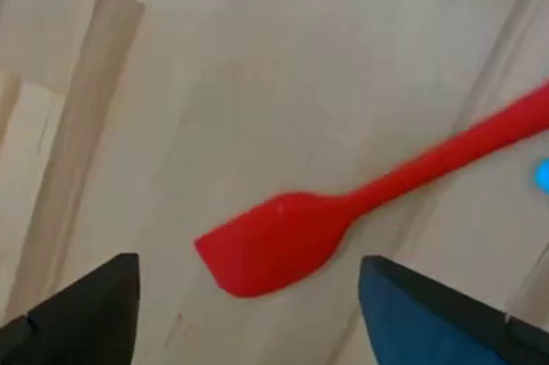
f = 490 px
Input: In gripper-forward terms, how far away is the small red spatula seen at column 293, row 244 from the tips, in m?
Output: 0.10 meters
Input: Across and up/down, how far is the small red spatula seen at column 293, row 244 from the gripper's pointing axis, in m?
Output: right 0.03 meters, down 0.04 meters
